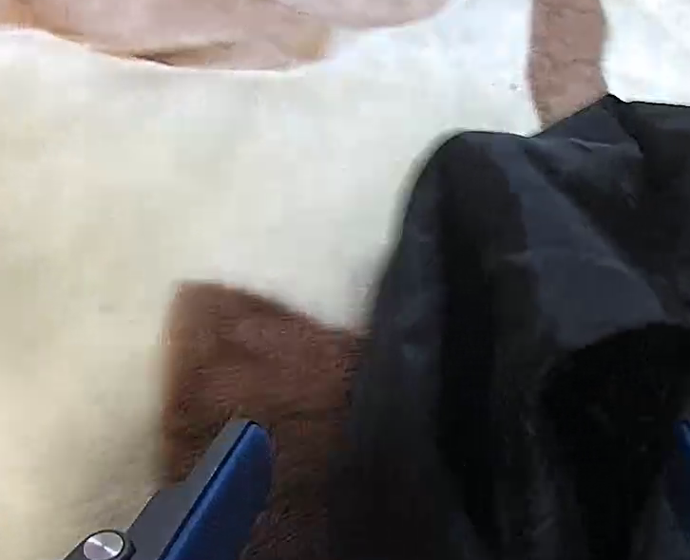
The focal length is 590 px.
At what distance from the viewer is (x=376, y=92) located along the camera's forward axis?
23.9 centimetres

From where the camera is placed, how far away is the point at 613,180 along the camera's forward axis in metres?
0.171

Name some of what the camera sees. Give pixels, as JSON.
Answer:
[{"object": "black hooded puffer jacket", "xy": [622, 321]}]

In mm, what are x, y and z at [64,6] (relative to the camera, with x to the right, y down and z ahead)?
(-133, -119, 223)

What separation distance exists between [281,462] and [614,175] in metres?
0.137

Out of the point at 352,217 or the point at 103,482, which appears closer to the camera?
the point at 103,482

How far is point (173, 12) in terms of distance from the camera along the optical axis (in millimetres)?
234

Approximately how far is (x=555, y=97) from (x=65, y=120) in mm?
225

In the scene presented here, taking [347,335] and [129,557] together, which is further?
[347,335]

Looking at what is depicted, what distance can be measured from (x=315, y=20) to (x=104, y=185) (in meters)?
0.124

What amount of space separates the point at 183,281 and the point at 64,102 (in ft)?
0.300

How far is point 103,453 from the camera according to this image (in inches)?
6.27

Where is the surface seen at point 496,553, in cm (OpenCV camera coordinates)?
(2.9, 5.8, 11.1)

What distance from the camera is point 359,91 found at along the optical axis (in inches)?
9.36

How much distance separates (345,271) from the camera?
7.90 inches

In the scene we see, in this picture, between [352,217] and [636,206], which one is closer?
[636,206]

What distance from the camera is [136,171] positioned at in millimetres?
199

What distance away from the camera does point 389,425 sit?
125 mm
